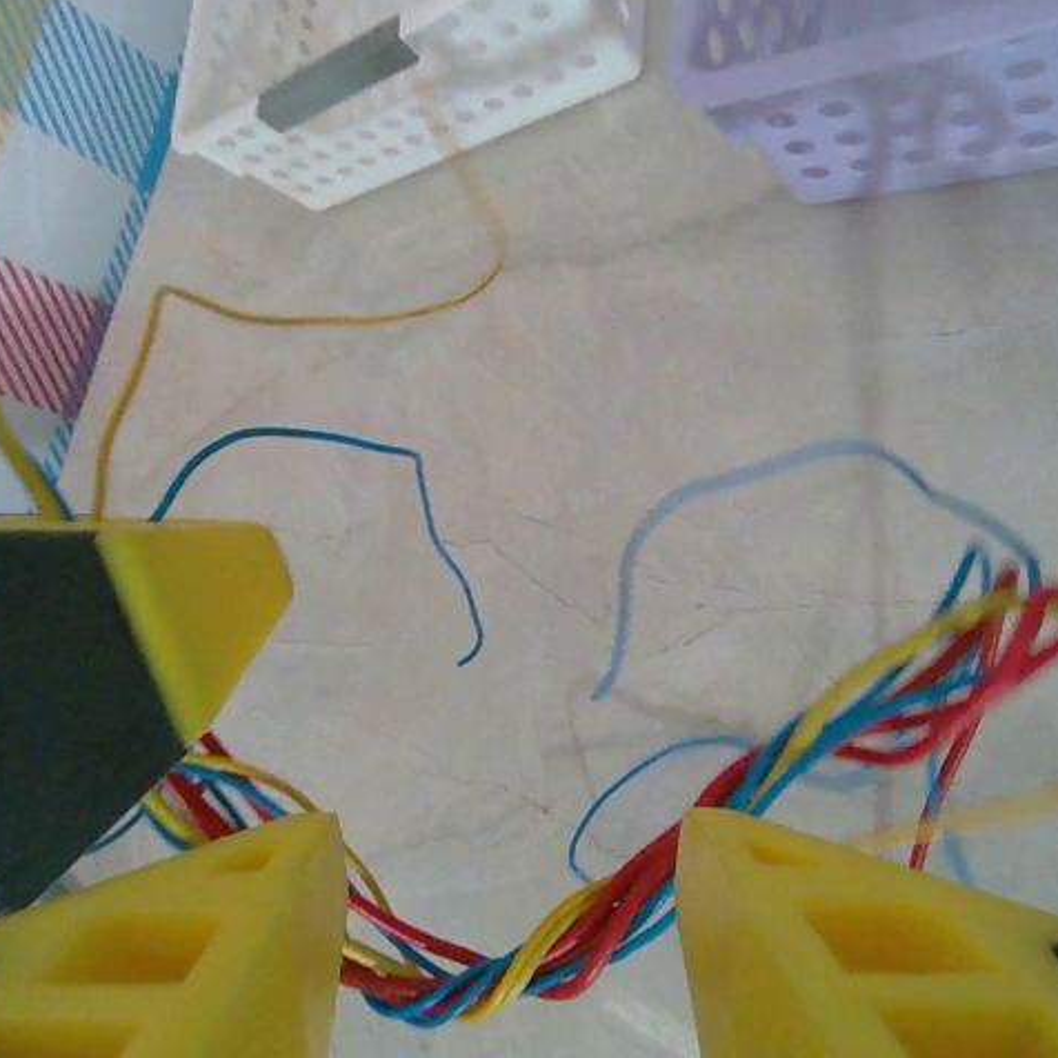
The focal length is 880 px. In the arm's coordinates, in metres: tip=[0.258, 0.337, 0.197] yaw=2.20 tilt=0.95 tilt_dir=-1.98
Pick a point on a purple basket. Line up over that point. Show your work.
Purple basket: at (872, 92)
Where the gripper would land: (902, 826)
Gap right in the picture ≈ 0.032 m, ignoring height (the point only appears left of the landing spot because of the viewpoint)
Gap up in the picture ≈ 0.178 m
Picture right, in the arm's axes = (cos(yaw), sin(yaw)) = (cos(2.20), sin(2.20)) = (-0.589, 0.808)
Picture up, in the arm's axes = (-sin(yaw), cos(yaw)) = (-0.808, -0.589)
Move = gap right * picture right + gap up * picture up = 0.032 * (-0.589, 0.808) + 0.178 * (-0.808, -0.589) = (-0.163, -0.079) m
Goal = tip + move = (0.258, 0.337) + (-0.163, -0.079) = (0.095, 0.258) m
Length of the move = sqrt((-0.163)^2 + (-0.079)^2) = 0.181 m
Lined up before the move (within 0.02 m)? 0.181 >= 0.02, so no
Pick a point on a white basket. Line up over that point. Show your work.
White basket: at (512, 58)
Where the gripper would land: (902, 826)
Gap right in the picture ≈ -0.090 m
Gap up in the picture ≈ 0.278 m
Picture right, in the arm's axes = (cos(yaw), sin(yaw)) = (cos(2.20), sin(2.20)) = (-0.589, 0.808)
Picture up, in the arm's axes = (-sin(yaw), cos(yaw)) = (-0.808, -0.589)
Move = gap right * picture right + gap up * picture up = -0.090 * (-0.589, 0.808) + 0.278 * (-0.808, -0.589) = (-0.172, -0.236) m
Goal = tip + move = (0.258, 0.337) + (-0.172, -0.236) = (0.086, 0.101) m
Length of the move = sqrt((-0.172)^2 + (-0.236)^2) = 0.292 m
Lined up before the move (within 0.02 m)? 0.292 >= 0.02, so no
